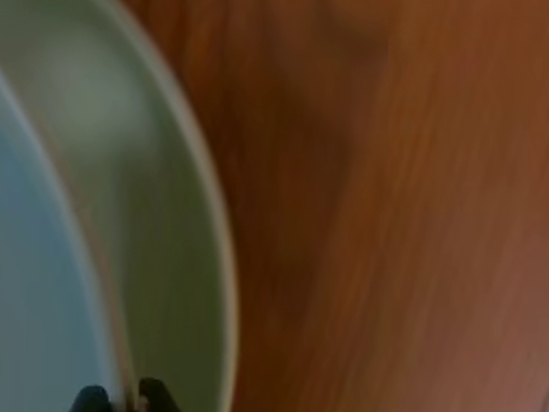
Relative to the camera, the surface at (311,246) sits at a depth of 158mm.
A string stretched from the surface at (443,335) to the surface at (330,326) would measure 22mm.
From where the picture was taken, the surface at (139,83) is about 156mm away.
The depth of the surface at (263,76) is 161mm.
